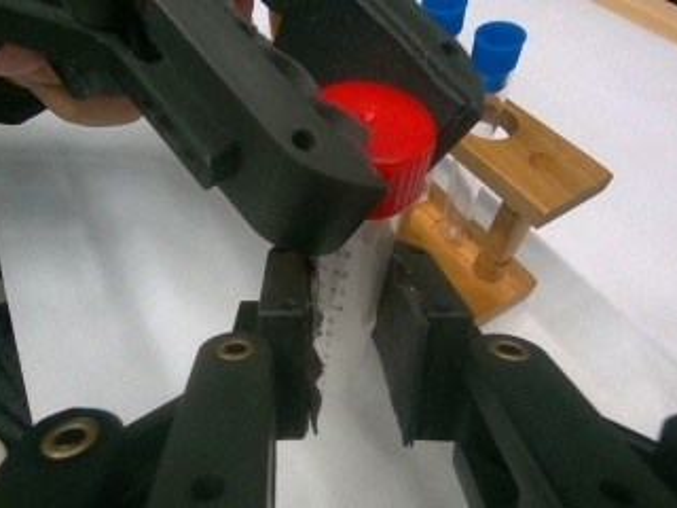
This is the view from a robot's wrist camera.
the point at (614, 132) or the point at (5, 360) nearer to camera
The point at (5, 360)
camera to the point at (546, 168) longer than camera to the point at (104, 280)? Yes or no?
No
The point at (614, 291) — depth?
24.6 cm
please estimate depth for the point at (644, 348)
22.8 cm
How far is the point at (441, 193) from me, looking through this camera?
25.9 cm
